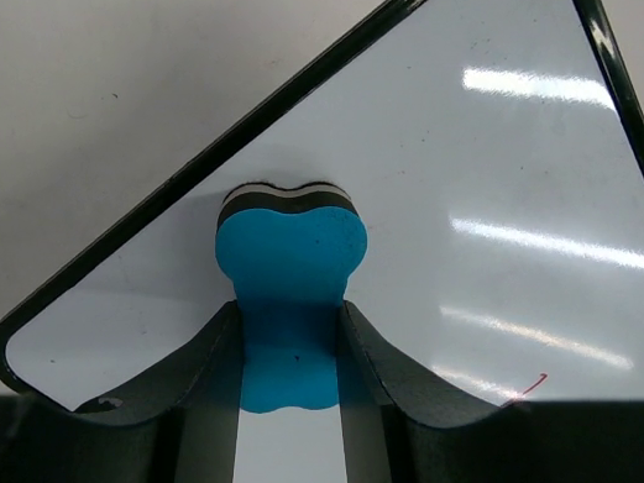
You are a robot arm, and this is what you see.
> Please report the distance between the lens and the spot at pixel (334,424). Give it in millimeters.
189 mm
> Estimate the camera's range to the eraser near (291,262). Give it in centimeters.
12.8 cm
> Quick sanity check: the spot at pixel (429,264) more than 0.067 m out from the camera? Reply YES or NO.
YES
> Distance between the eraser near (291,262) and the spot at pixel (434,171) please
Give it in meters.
0.050 m
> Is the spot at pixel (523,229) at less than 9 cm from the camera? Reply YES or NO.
NO
